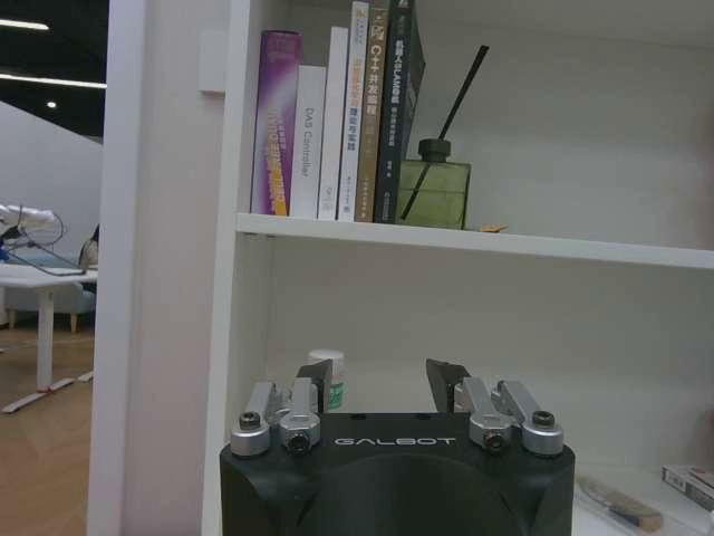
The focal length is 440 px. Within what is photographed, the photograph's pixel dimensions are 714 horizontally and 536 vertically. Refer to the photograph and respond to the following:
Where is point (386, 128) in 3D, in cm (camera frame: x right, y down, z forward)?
(3.1, -15.8, 47.8)

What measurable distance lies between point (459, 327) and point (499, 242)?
27.8cm

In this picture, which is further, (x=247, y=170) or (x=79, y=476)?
(x=79, y=476)

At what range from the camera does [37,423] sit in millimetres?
2322

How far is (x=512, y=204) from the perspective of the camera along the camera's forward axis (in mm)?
677

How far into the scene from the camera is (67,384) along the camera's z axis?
291.0cm

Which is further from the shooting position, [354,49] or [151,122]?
[151,122]

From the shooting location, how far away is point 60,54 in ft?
16.683

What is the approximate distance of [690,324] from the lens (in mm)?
699

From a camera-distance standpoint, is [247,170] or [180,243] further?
[180,243]

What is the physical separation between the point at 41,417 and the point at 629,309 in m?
2.886

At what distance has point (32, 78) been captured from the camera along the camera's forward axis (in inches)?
180.90

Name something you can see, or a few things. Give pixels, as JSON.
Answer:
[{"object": "small bottle", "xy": [337, 388]}]

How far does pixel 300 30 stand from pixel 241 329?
450mm

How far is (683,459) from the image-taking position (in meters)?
0.712

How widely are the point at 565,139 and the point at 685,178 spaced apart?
20.4 cm

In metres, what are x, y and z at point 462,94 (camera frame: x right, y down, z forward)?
(0.133, -0.230, 0.558)

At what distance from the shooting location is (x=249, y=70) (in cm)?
43.2
